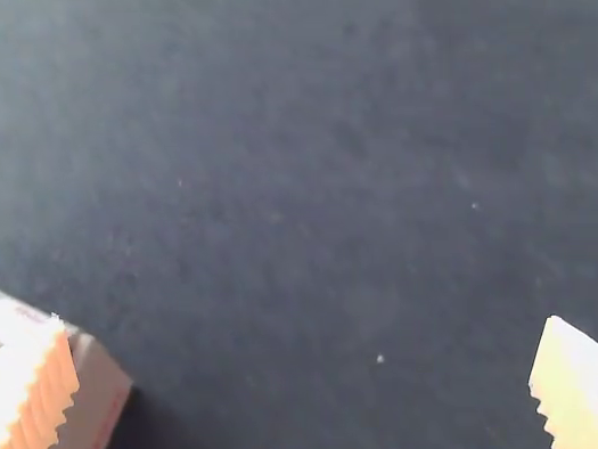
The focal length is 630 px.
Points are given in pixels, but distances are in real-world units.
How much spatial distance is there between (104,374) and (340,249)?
0.166m

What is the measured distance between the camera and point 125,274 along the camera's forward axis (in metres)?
0.379

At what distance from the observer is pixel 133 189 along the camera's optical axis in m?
0.410

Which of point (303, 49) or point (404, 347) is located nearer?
point (404, 347)

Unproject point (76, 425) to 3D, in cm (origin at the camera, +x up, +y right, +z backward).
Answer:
(-9.9, -10.9, -27.8)

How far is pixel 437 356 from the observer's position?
14.04 inches

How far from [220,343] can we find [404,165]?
17.4 centimetres

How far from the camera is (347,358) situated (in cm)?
35.6

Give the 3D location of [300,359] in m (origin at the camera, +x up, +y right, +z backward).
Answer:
(-0.077, 0.001, -0.354)

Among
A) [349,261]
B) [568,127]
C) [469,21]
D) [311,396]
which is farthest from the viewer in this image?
[469,21]

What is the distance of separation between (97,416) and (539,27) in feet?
1.571

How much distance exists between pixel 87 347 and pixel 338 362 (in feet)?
0.490

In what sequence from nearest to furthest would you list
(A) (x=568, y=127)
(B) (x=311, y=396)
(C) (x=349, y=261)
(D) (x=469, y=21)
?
(B) (x=311, y=396)
(C) (x=349, y=261)
(A) (x=568, y=127)
(D) (x=469, y=21)

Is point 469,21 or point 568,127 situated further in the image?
point 469,21

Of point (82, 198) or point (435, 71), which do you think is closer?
point (82, 198)

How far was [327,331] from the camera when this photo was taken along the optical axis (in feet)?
1.194

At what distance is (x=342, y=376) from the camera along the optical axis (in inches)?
13.77

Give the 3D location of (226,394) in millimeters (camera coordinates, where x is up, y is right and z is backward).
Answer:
(-96, -41, -343)

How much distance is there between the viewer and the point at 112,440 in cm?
32.6

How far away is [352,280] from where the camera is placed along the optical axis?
380mm

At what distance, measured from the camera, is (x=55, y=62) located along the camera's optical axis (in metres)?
0.474

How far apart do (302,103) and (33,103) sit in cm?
21.4

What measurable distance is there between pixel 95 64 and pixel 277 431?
1.053 feet
